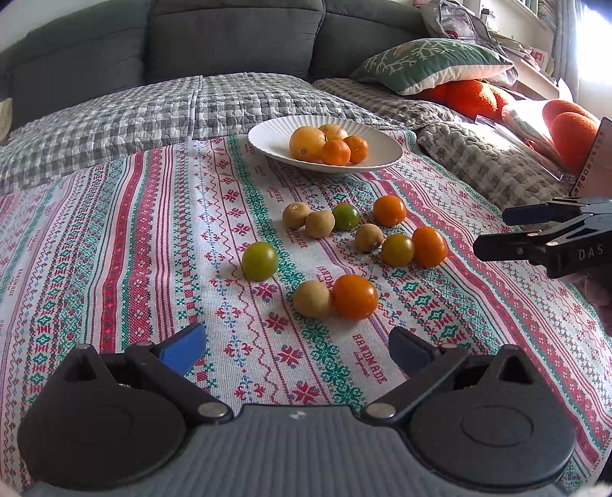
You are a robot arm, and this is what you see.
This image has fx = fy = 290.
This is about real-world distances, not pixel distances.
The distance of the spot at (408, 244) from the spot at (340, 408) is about 19.3 cm.
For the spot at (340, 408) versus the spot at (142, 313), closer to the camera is the spot at (340, 408).
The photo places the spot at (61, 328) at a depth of 16.2 cm.
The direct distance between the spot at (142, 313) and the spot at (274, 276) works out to 10.6 cm.
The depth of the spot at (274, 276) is 22.4 cm.
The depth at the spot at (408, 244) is 23.0 cm.
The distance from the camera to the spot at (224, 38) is 66.9 cm.
